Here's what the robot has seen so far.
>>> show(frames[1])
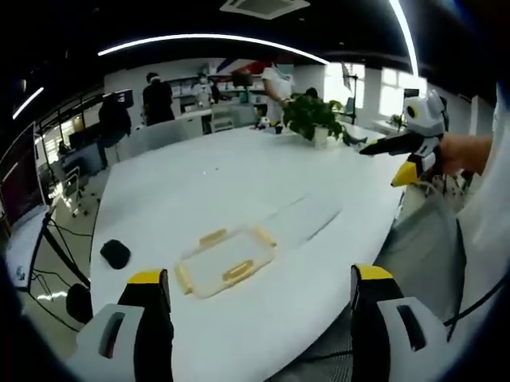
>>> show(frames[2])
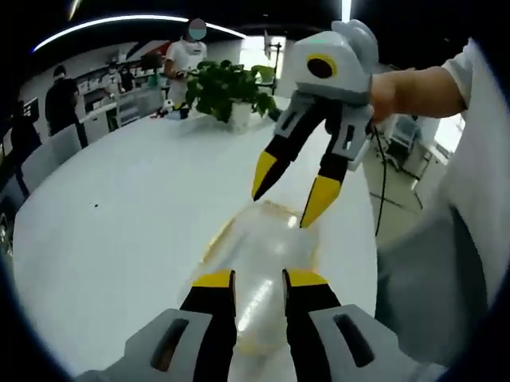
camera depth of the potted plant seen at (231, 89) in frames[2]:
52.3 cm
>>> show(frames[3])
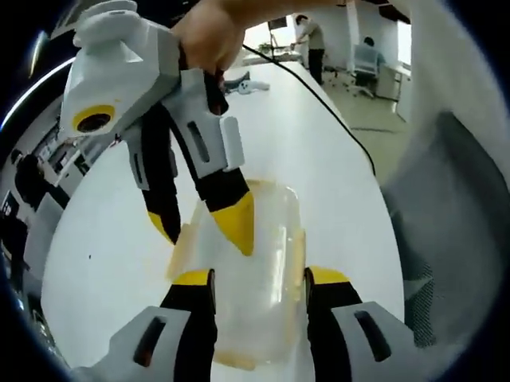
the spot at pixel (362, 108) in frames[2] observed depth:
12.7 cm
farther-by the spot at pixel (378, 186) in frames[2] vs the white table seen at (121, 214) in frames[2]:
165.6 cm
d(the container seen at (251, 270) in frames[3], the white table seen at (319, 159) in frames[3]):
22.3 cm
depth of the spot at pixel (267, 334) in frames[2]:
15.4 cm
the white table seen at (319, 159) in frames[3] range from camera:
29.6 cm
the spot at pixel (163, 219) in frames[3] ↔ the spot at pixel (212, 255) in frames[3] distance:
9.6 cm
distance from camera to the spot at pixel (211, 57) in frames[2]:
433.0 cm
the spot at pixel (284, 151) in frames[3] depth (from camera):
32.6 cm
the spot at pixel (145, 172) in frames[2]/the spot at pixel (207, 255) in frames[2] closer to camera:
the spot at pixel (207, 255) in frames[2]
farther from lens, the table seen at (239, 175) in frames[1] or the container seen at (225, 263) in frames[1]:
the table
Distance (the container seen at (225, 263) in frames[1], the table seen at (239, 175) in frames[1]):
35.4 cm
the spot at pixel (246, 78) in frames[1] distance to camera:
345.2 cm
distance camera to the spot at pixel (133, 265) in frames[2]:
19.2 cm
